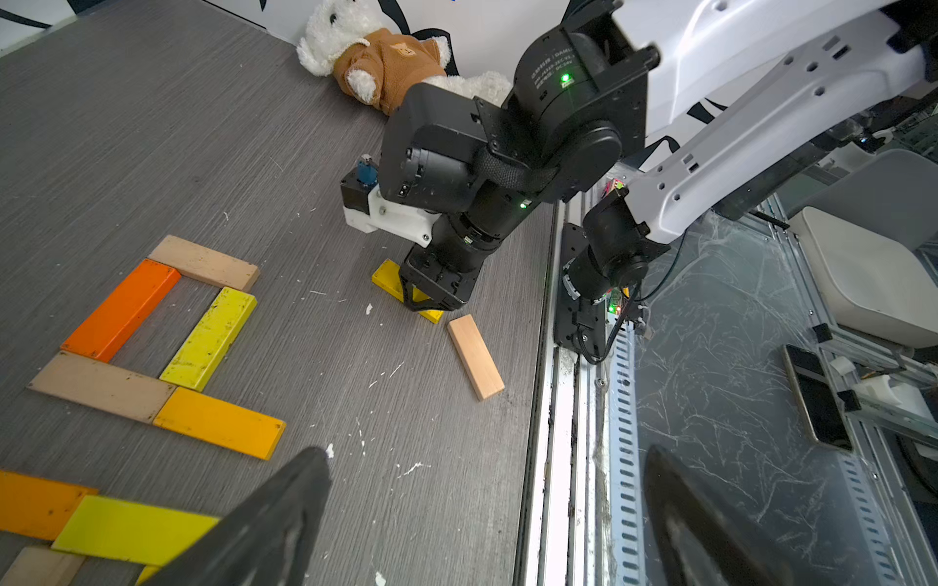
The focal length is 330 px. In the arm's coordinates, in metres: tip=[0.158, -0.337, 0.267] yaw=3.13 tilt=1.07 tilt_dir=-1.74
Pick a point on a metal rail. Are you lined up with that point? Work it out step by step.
Metal rail: at (558, 406)
Spot straight below the gripper: (402, 495)
Offset right in the image ≈ 0.170 m
Offset up in the image ≈ 0.085 m
Image right, in the arm's axes = (cos(yaw), sin(yaw)) = (cos(3.13), sin(3.13)) = (-1.000, 0.012)
Image up, in the arm's axes = (-sin(yaw), cos(yaw)) = (-0.012, -1.000)
Move = offset right * image right + offset up * image up = 0.170 * (-1.000, 0.012) + 0.085 * (-0.012, -1.000) = (-0.171, -0.083) m
Target = tip + move = (0.158, -0.337) + (-0.171, -0.083) = (-0.013, -0.420) m
Distance to move = sqrt((-0.171)^2 + (-0.083)^2) = 0.190 m
Lined up (within 0.02 m)? 0.190 >= 0.02, so no
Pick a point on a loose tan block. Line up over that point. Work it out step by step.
Loose tan block: at (476, 357)
Spot straight below the gripper: (402, 495)
Offset right in the image ≈ 0.067 m
Offset up in the image ≈ 0.126 m
Image right, in the arm's axes = (cos(yaw), sin(yaw)) = (cos(3.13), sin(3.13)) = (-1.000, 0.012)
Image up, in the arm's axes = (-sin(yaw), cos(yaw)) = (-0.012, -1.000)
Move = offset right * image right + offset up * image up = 0.067 * (-1.000, 0.012) + 0.126 * (-0.012, -1.000) = (-0.069, -0.125) m
Target = tip + move = (0.158, -0.337) + (-0.069, -0.125) = (0.089, -0.462) m
Distance to move = sqrt((-0.069)^2 + (-0.125)^2) = 0.143 m
Lined up already (within 0.02 m)? 0.143 >= 0.02, so no
